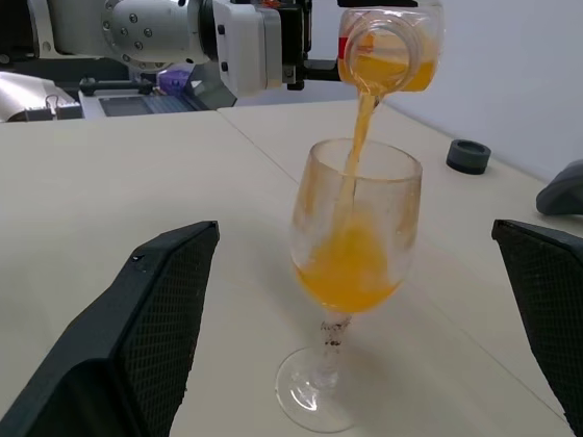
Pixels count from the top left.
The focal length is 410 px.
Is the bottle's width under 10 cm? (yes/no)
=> Yes.
